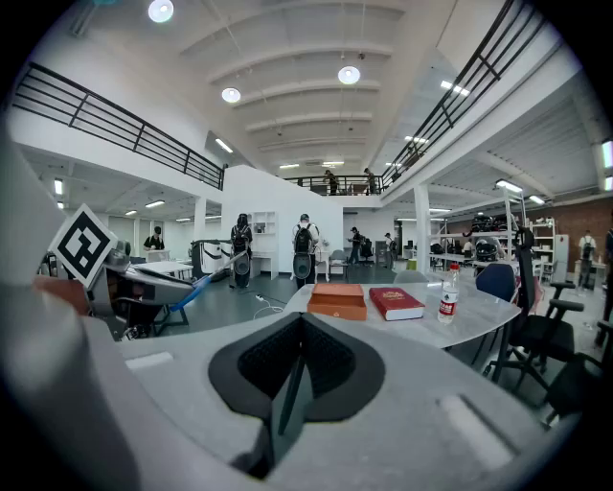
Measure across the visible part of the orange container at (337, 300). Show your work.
True size ≈ 25.2 cm
Edge pixels: (309, 302), (364, 302)
Size in pixels = 364 - 309 = 55 px
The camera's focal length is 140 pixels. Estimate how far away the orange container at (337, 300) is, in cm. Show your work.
Depth = focal length × true size / size in pixels = 140 × 25.2 / 55 = 64.1 cm
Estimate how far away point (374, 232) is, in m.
5.255
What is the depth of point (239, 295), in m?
2.490
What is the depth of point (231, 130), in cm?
426.7
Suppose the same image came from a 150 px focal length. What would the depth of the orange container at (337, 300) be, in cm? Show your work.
Depth = focal length × true size / size in pixels = 150 × 25.2 / 55 = 68.7 cm
